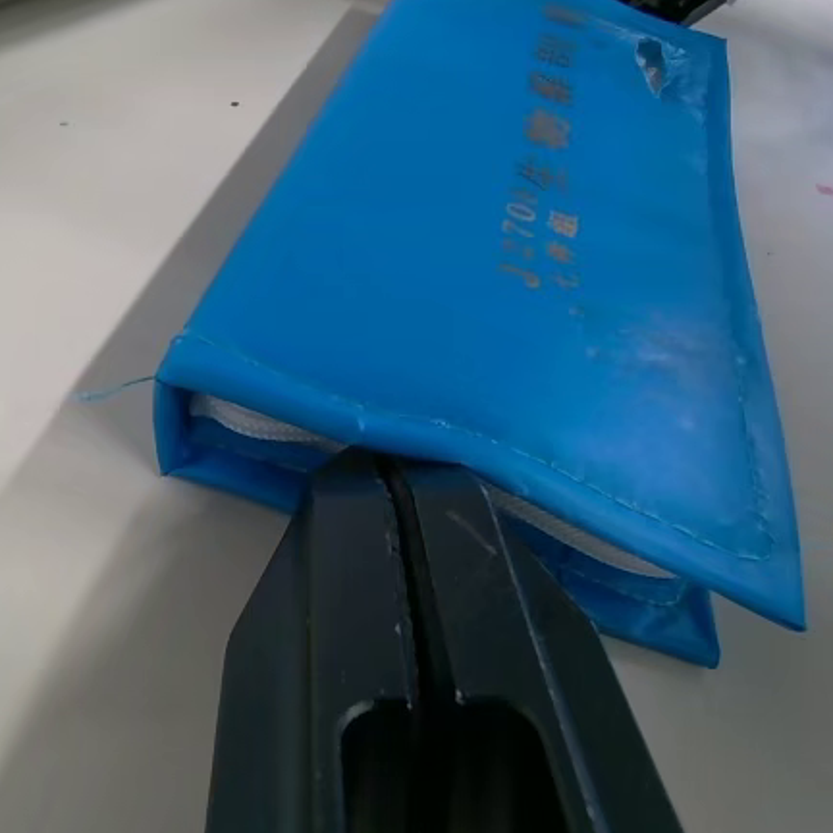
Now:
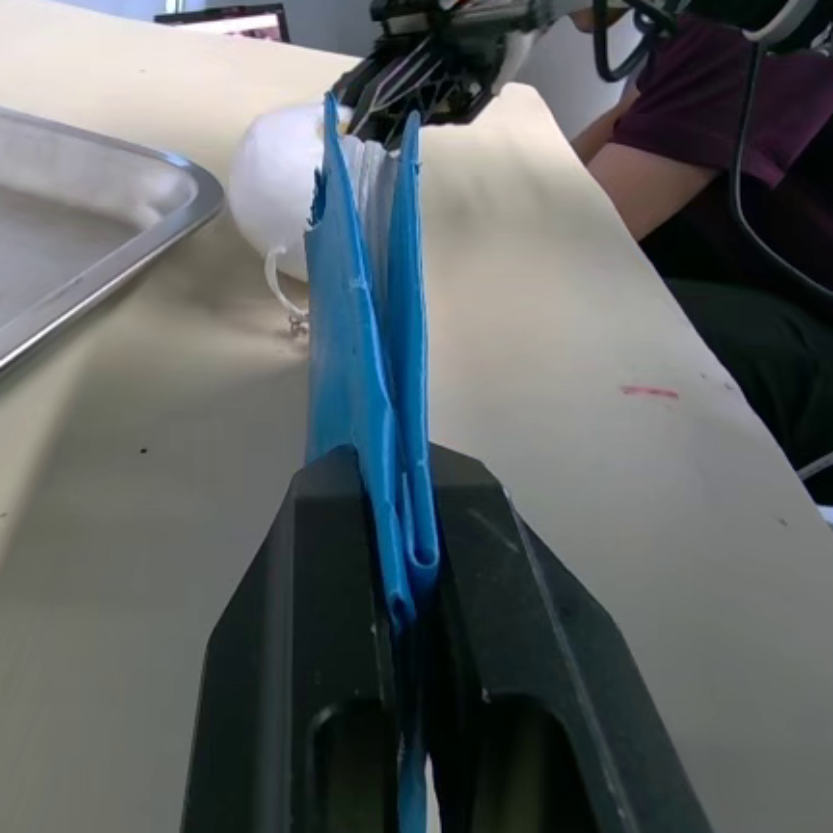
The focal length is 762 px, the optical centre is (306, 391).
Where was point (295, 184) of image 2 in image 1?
out of view
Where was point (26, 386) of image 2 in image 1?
[120, 10]
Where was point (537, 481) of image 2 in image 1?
hidden
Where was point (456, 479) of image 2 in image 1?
on the gripper
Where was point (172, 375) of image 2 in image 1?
[289, 37]
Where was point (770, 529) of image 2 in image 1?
out of view
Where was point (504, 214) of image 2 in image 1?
out of view
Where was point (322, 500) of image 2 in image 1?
on the gripper
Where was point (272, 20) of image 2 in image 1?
out of view
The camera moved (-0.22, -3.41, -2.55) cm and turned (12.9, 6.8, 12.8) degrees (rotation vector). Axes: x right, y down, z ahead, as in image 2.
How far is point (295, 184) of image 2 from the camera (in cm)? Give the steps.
Same point in image 1: out of view, so can't triangulate
Estimated depth ≈ 24.9 cm
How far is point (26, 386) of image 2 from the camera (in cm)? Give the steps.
Same point in image 1: (120, 10)
Lens distortion: small
With the camera's turn undone = (120, 10) rotated by (-12.9, -6.8, -12.8) degrees = (-20, 251)
Parallax in y = 251 - 386 = -135 px
Pixels from centre = 251 - 391 = -140 px
Depth = (focal length × move down - pixels from centre × move ahead) / parallax = (762 × (-3.41) - (-140) × (-2.55)) / (-135) = (-2598.42 - 357) / (-135) = -2955.42 / (-135) = 21.9 cm
